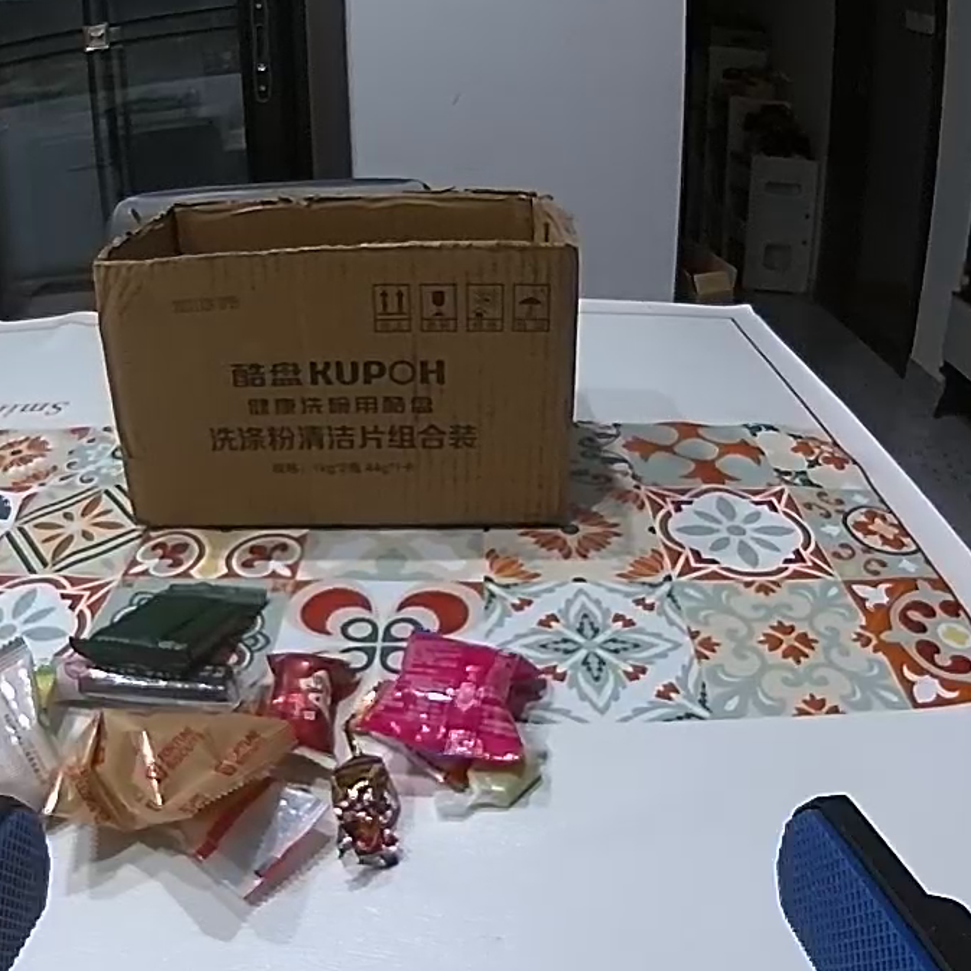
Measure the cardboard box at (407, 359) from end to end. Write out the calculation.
Physical span ~ 23.0 cm
Edges: (107, 363), (574, 357)
Span in pixels = sqrt((574 - 107)**2 + (363 - 357)**2) = 467 px
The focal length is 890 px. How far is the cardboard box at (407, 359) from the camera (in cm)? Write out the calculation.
Depth = focal length * physical span / span in pixels = 890 * 23.0 / 467 = 43.8 cm
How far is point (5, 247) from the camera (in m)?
1.712
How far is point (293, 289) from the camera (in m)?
0.398
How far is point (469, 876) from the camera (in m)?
0.280
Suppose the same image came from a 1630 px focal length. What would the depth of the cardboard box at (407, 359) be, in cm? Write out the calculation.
Depth = focal length * physical span / span in pixels = 1630 * 23.0 / 467 = 80.3 cm
